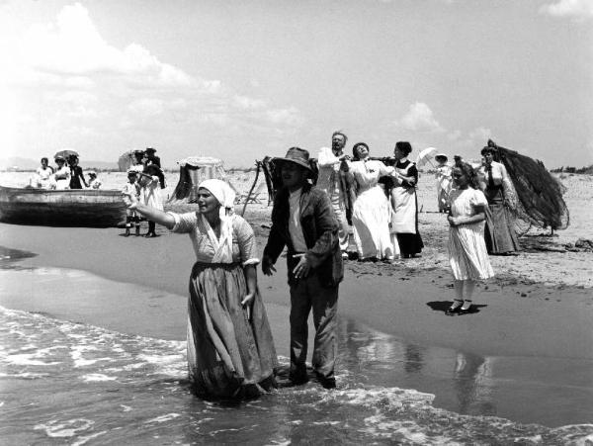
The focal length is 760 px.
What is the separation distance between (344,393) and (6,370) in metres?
3.01

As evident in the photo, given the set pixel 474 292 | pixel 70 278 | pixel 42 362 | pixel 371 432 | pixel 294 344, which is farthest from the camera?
pixel 70 278

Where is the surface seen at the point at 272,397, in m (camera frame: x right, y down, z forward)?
(-0.17, 1.26, 5.52)

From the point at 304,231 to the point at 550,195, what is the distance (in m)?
8.00

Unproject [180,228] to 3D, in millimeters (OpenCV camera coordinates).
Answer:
(-821, 42, 5398)

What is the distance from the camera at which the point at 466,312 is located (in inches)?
312

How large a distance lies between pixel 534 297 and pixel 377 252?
3.04m

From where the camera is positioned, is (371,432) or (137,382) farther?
(137,382)

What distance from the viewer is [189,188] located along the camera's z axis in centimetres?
2761

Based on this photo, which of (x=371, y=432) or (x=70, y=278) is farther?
(x=70, y=278)

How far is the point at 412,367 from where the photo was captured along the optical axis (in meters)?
6.16

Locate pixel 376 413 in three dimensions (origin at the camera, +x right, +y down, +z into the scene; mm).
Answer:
(530, 1271, 5090)

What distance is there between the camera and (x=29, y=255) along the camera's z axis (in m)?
13.9

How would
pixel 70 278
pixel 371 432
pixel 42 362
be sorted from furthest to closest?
pixel 70 278, pixel 42 362, pixel 371 432

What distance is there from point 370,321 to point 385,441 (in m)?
3.35

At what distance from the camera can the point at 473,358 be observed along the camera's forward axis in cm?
638

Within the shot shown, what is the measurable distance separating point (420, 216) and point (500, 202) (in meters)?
7.59

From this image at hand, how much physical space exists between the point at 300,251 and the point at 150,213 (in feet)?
3.93

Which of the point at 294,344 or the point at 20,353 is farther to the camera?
the point at 20,353

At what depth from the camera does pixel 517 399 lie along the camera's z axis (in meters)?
5.27

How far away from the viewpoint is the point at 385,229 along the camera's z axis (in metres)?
11.2

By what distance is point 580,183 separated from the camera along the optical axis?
1006 inches

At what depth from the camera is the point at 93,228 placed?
58.7 feet
